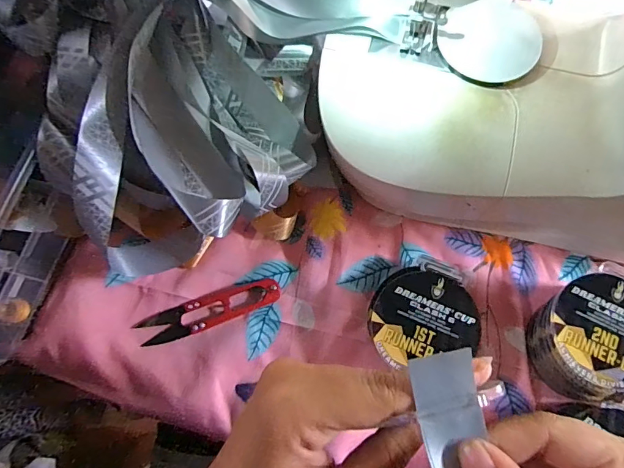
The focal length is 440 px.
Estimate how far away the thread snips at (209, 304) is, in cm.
32.7
